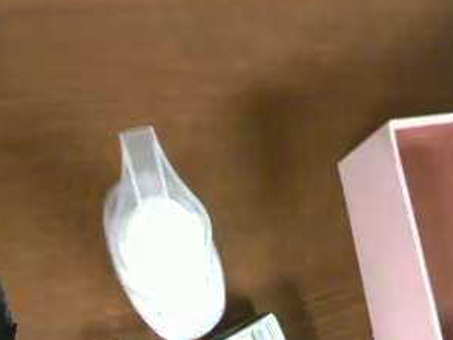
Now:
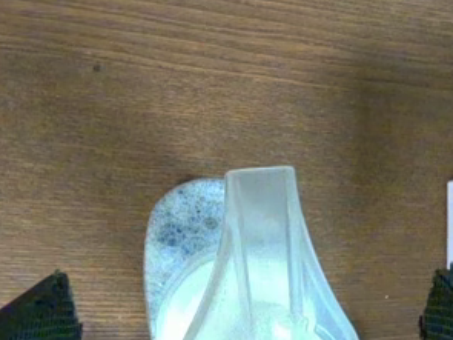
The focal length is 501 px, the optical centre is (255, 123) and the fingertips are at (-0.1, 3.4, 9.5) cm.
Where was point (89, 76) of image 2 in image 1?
[57, 142]
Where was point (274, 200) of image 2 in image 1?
[145, 148]
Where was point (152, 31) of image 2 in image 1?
[96, 102]
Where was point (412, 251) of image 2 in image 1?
[322, 221]
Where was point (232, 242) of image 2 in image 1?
[122, 171]
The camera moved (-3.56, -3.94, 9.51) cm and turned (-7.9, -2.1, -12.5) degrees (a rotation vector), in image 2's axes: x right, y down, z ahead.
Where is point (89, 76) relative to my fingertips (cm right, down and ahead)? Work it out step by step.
Same point in image 1: (57, 142)
Lens distortion: small
Without the rotation = (57, 142) rotated by (7.9, 2.1, 12.5) degrees = (84, 32)
Shift in y = 32 - 76 = -44 px
Pixels from centre = 32 - 123 = -91 px
Depth = (focal length · move down - pixels from centre · move ahead) / shift = (501 · (-3.94) - (-91) · 9.51) / (-44) = (-1973.94 - (-865.41)) / (-44) = -1108.53 / (-44) = 25.2 cm
Right of the camera = (x - centre x) · depth / focal length = (89 - 255) · 25.2 / 501 = -8.3 cm
Down from the camera = (y - centre y) · depth / focal length = (76 - 123) · 25.2 / 501 = -2.4 cm
From the fingertips = (right, down, depth) - fingertips = (-8.3, -2.4, 25.2) - (-0.1, 3.4, 9.5) = (-8.2, -5.8, 15.7) cm
Is that point where the fingertips would close? no
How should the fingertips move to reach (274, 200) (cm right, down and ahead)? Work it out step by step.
Same point in image 1: (145, 148)
Lens distortion: small
Without the rotation = (145, 148) rotated by (7.9, 2.1, 12.5) degrees = (168, 57)
Shift in y = 57 - 200 = -143 px
Pixels from centre = 57 - 123 = -66 px
Depth = (focal length · move down - pixels from centre · move ahead) / shift = (501 · (-3.94) - (-66) · 9.51) / (-143) = (-1973.94 - (-627.66)) / (-143) = -1346.28 / (-143) = 9.4 cm
Right of the camera = (x - centre x) · depth / focal length = (274 - 255) · 9.4 / 501 = 0.4 cm
Down from the camera = (y - centre y) · depth / focal length = (200 - 123) · 9.4 / 501 = 1.4 cm
From the fingertips = (right, down, depth) - fingertips = (0.4, 1.4, 9.4) - (-0.1, 3.4, 9.5) = (0.5, -2.0, -0.1) cm
Is that point where the fingertips would close? maybe
